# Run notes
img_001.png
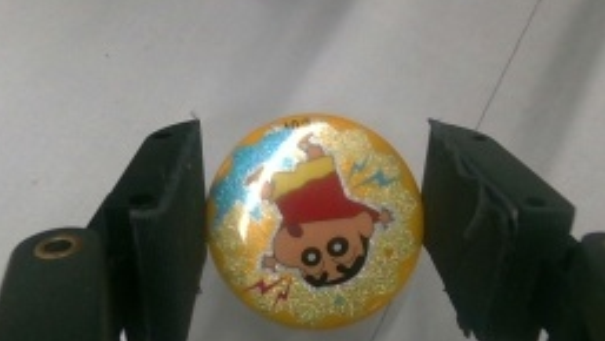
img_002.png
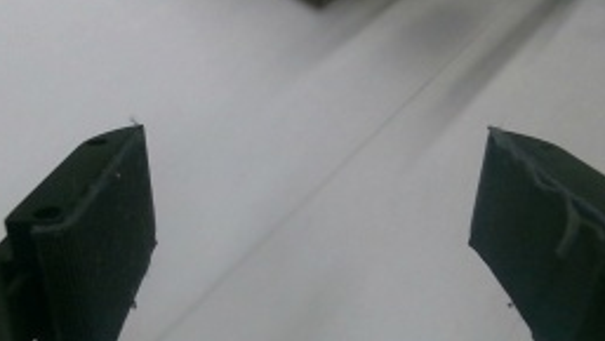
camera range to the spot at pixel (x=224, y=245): 7.7 inches
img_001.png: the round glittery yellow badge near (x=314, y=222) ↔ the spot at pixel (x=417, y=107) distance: 2.6 inches
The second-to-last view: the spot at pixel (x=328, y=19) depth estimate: 6.0 inches
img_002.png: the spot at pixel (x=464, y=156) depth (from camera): 9.4 inches
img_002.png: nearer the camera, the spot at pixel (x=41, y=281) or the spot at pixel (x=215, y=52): the spot at pixel (x=41, y=281)
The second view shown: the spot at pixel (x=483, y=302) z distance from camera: 7.6 inches
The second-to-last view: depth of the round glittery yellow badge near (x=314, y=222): 3.7 inches
